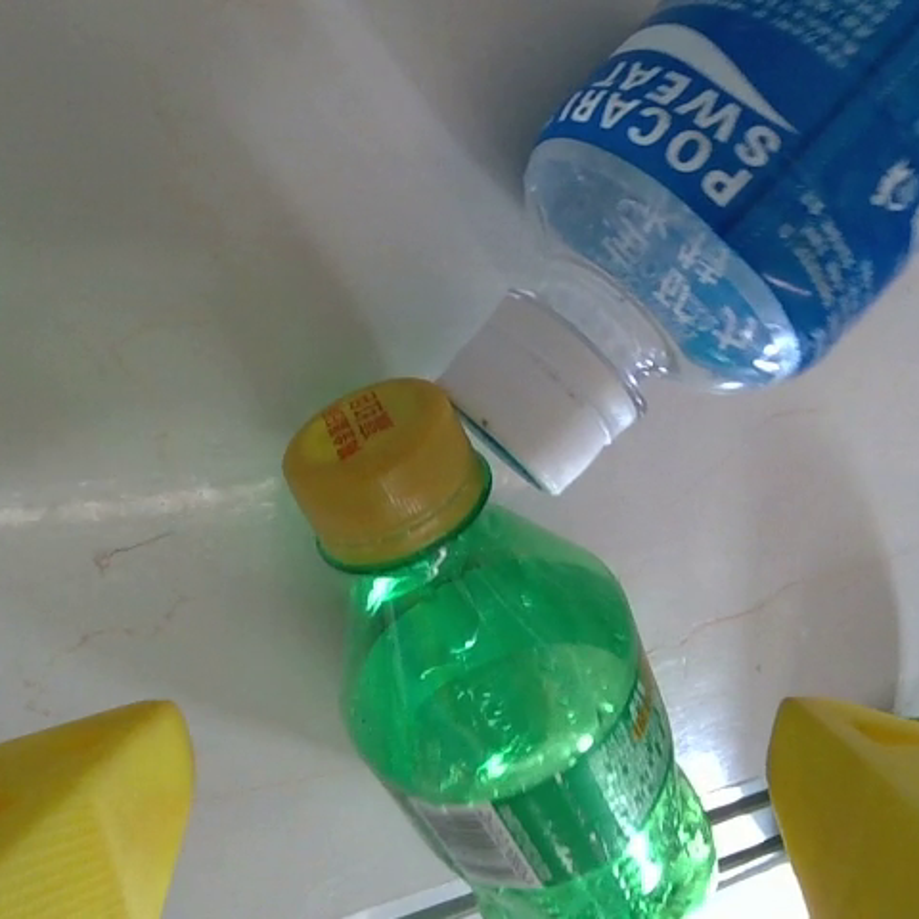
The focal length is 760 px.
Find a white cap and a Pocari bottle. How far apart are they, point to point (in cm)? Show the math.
White cap: at (531, 383), depth ≈ 12.0 cm
Pocari bottle: at (764, 154), depth ≈ 10.4 cm
Offset in the image plane ≈ 4.4 cm
Depth offset = 12.0 - 10.4 = 1.6 cm
Distance = √(offset in the image plane² + depth offset²) = √(4.4² + 1.6²) = 4.7 cm
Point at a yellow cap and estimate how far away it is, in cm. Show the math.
Pixel: (385, 477)
Opposite edges: (305, 516), (462, 428)
Size in the image = √((462 - 305)² + (516 - 428)²) = 180 px
Real size ≈ 2.8 cm
Depth = focal length · real size / size in the image = 760 · 2.8 / 180 = 11.8 cm
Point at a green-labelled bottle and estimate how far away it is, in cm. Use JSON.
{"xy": [506, 713], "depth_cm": 12.6}
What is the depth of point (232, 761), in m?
0.172
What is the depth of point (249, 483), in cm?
14.9
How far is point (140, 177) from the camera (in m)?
0.121
